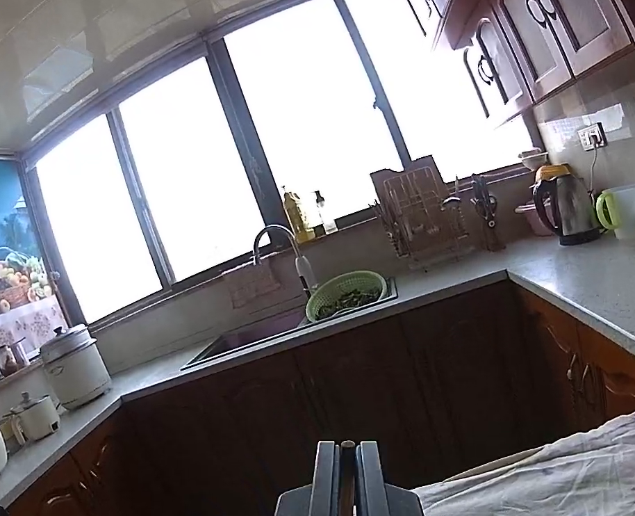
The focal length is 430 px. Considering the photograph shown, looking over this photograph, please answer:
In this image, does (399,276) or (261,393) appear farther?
(399,276)

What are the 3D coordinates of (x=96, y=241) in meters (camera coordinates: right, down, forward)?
(-1.249, -0.142, 2.217)

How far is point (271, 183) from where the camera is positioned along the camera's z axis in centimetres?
204.2

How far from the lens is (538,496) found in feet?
1.146

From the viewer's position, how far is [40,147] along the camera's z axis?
7.093ft

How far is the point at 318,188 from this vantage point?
1.953 metres

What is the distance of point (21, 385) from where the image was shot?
151.7 cm

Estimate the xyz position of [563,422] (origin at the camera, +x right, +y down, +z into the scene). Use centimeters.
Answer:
(64.5, 40.3, 92.2)

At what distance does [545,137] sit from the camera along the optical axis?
1.762 metres

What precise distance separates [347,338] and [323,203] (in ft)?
2.465

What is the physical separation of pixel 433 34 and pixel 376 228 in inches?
34.33

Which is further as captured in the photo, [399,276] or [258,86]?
[258,86]

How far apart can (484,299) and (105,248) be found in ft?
6.476

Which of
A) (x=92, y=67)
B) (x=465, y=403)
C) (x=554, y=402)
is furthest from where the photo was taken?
(x=92, y=67)

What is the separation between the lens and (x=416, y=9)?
63.94 inches

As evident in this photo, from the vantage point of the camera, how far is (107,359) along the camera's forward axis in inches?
82.26

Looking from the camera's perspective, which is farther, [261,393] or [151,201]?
[151,201]

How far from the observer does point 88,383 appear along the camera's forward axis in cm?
152.6

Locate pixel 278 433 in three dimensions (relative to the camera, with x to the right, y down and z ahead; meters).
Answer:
(-0.138, 0.586, 1.355)

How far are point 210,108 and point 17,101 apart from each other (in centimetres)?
103.8

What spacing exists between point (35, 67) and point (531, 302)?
217.1 cm

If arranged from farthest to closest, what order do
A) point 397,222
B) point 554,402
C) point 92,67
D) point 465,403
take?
point 92,67 > point 397,222 > point 465,403 > point 554,402

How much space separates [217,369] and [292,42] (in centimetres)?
160.1
